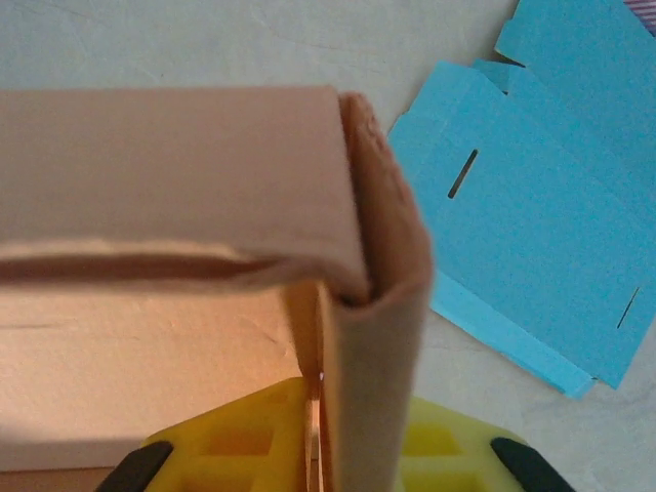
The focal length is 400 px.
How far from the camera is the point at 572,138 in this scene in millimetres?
310

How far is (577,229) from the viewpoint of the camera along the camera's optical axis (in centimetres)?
30.9

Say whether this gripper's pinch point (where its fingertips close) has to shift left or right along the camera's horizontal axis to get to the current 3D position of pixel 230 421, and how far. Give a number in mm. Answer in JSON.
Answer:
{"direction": "left", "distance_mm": 18}

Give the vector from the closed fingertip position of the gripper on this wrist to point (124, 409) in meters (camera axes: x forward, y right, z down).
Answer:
(0.034, -0.065, 0.017)

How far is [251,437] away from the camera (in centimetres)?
7.1

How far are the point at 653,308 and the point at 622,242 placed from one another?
0.221ft

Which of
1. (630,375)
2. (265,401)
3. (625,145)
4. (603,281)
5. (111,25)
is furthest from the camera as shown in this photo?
(630,375)

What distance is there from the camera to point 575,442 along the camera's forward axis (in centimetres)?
35.1

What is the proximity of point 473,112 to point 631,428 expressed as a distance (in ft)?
1.12

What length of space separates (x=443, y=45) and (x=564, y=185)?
139mm

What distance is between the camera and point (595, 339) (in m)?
0.32

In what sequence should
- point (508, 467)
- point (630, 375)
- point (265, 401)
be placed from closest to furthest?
point (508, 467)
point (265, 401)
point (630, 375)

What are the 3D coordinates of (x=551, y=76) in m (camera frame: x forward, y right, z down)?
(0.306, 0.175, -0.131)

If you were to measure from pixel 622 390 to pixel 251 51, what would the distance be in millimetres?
432

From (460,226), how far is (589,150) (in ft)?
0.46

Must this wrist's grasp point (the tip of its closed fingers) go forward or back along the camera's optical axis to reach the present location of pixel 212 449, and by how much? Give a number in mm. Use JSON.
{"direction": "back", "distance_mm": 25}

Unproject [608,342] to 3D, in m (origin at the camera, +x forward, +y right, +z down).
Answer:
(0.324, 0.232, 0.078)

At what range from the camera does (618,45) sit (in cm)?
34.8

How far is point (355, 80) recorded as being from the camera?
27.2cm

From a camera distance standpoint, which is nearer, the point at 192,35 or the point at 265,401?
the point at 265,401

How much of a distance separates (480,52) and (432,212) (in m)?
0.14

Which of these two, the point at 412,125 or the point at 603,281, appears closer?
the point at 412,125

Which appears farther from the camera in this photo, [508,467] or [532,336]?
[532,336]

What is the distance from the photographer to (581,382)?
1.072 feet

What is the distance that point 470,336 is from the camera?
1.010 ft

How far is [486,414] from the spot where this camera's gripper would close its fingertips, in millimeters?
273

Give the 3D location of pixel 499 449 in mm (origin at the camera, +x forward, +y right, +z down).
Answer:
(60, 27, 31)
